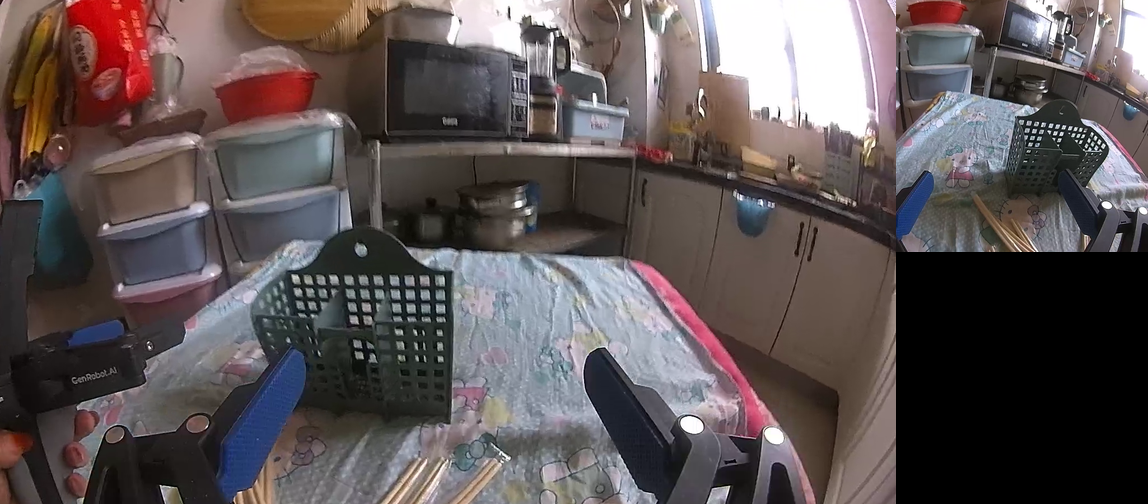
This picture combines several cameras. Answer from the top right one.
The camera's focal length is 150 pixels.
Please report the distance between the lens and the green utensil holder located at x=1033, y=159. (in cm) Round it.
22
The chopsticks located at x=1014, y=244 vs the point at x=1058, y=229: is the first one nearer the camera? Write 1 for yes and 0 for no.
1
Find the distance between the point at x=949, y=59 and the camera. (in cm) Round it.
57
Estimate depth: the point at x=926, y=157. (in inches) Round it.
10
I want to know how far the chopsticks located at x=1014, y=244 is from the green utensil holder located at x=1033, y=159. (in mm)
127
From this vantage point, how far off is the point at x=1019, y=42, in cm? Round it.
74
